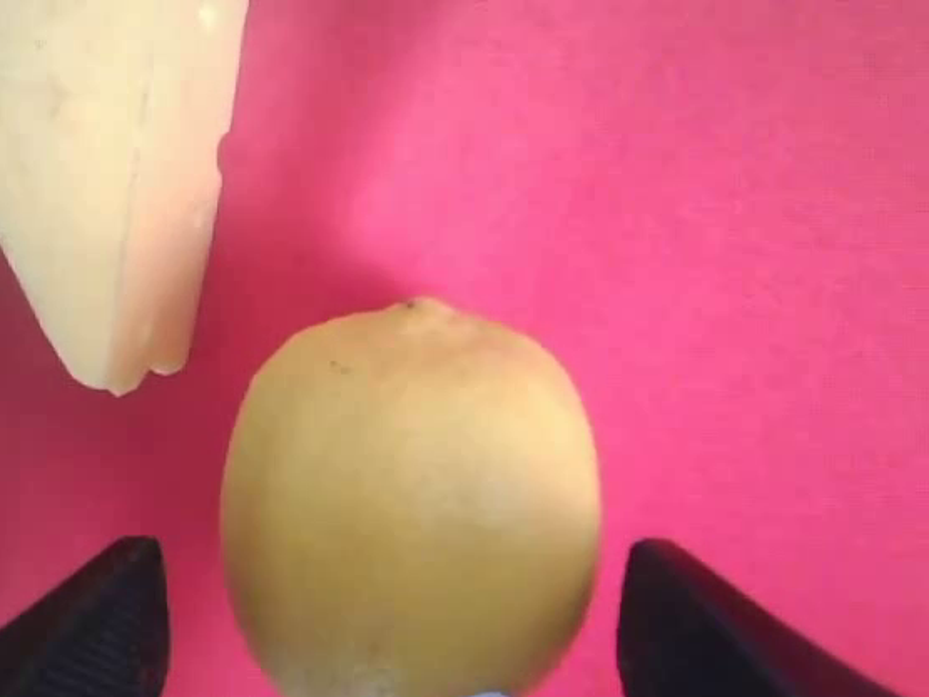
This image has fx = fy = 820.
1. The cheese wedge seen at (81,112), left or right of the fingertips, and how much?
left: 4.6 cm
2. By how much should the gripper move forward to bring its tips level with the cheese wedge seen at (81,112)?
3.0 cm
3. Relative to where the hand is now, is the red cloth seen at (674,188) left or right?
right
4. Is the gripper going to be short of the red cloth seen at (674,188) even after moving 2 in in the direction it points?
no
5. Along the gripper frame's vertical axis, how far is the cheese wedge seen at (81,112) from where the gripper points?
up: 6.4 cm
